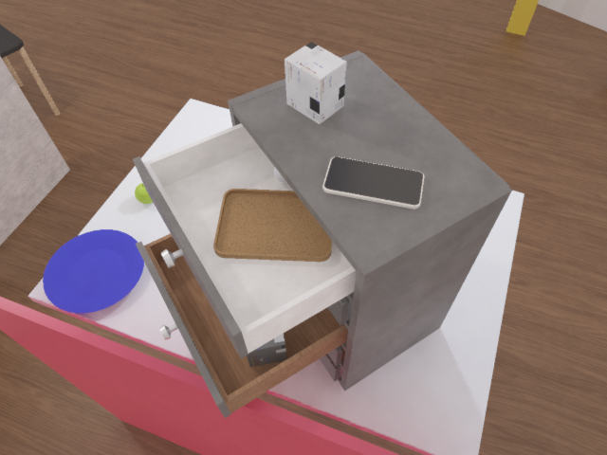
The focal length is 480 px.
Between the box at pixel (315,81) and the point at (67,222), the object deeper in the scene is the point at (67,222).
When the tray at pixel (268,227) and the plate at pixel (93,271) are compared by camera distance, the farther is the plate.
The estimated depth of the phone at pixel (374,182) from the camera is 713 millimetres.
The camera's distance to the point at (357,227) comes out to 676 millimetres.
When the point at (299,214) and the point at (134,234) are compared by camera distance, the farther is the point at (134,234).
From the camera's viewpoint, the farther of the point at (165,283) and the point at (298,71) is the point at (165,283).
In camera coordinates, the point at (268,215) has a depth of 808 millimetres.
